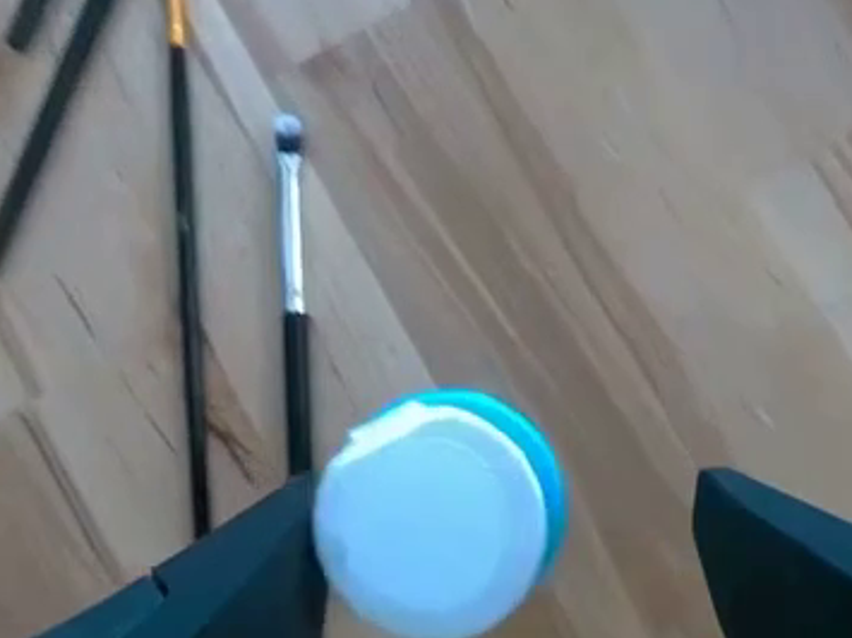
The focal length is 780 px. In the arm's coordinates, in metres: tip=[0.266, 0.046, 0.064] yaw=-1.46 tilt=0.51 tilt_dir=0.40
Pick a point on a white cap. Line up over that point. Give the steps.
White cap: pixel (440, 516)
Spot straight below the gripper: (530, 495)
Error right in the picture ≈ -0.009 m
Error up in the picture ≈ -0.002 m
Picture right, in the arm's axes = (cos(yaw), sin(yaw)) = (cos(-1.46), sin(-1.46)) = (0.111, -0.994)
Picture up, in the arm's axes = (-sin(yaw), cos(yaw)) = (0.994, 0.111)
Move = error right * picture right + error up * picture up = -0.009 * (0.111, -0.994) + (-0.002) * (0.994, 0.111) = (-0.003, 0.009) m
Goal = tip + move = (0.266, 0.046) + (-0.003, 0.009) = (0.263, 0.055) m
Distance to move = sqrt((-0.003)^2 + 0.009^2) = 0.009 m
Lined up before moving (within 0.02 m)? 0.009 < 0.02, so yes
